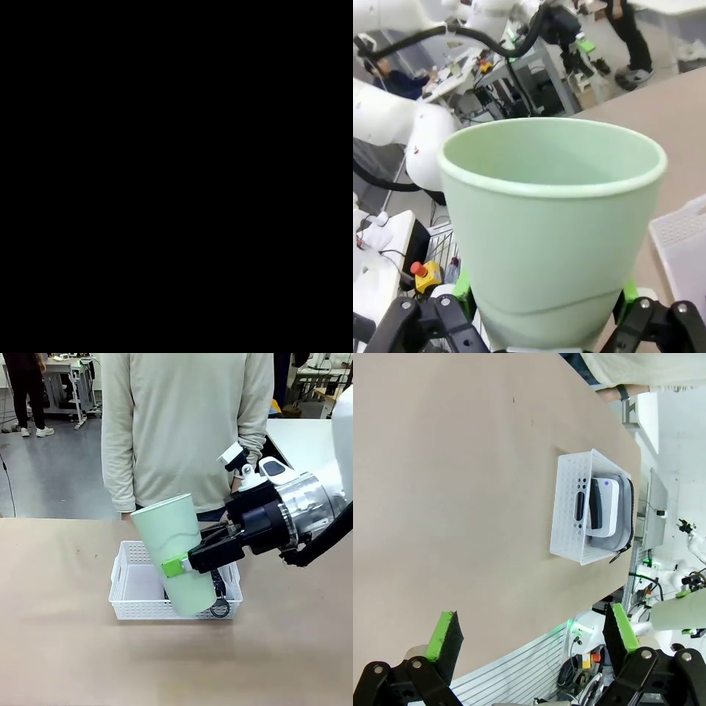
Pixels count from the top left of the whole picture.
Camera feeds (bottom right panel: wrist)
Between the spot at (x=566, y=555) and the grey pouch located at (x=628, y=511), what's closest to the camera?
The spot at (x=566, y=555).
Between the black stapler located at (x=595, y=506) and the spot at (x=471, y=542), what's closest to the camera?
The spot at (x=471, y=542).
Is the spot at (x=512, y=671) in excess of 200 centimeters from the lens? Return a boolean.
False
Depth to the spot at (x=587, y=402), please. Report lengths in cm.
About 60.0 centimeters.
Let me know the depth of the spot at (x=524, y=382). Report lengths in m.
About 0.399 meters.
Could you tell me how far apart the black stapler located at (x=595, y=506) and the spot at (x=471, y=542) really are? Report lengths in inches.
About 13.6 inches.
